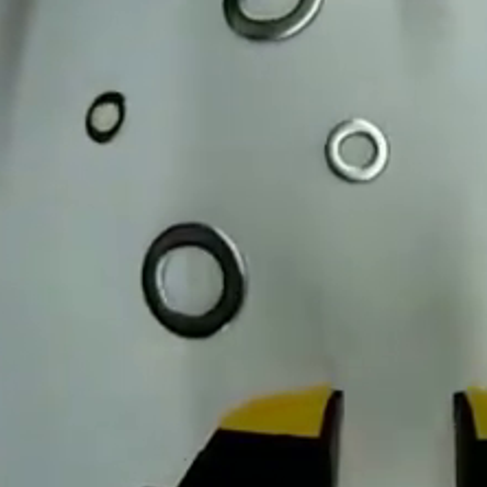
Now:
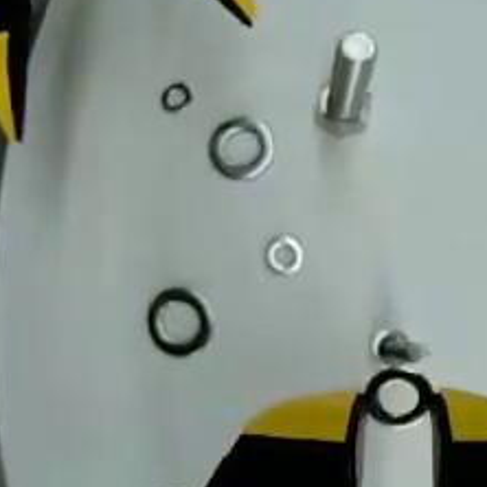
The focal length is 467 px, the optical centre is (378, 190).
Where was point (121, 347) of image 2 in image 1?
[111, 327]
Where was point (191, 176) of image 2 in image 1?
[203, 50]
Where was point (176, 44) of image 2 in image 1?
out of view
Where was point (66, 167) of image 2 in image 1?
[31, 76]
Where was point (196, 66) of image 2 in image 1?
out of view
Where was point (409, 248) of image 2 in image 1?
out of view
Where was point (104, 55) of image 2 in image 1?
out of view
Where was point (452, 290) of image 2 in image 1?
out of view
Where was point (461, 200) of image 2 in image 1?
out of view
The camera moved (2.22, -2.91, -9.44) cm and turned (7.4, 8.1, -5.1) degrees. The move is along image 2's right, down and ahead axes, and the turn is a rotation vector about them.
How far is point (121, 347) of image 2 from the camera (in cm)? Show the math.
Same point in image 1: (111, 327)
Lens distortion: too large to triangulate
Estimated depth ≈ 20.7 cm
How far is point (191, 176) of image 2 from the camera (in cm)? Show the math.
Same point in image 1: (203, 50)
Lens distortion: too large to triangulate
Estimated depth ≈ 24.0 cm
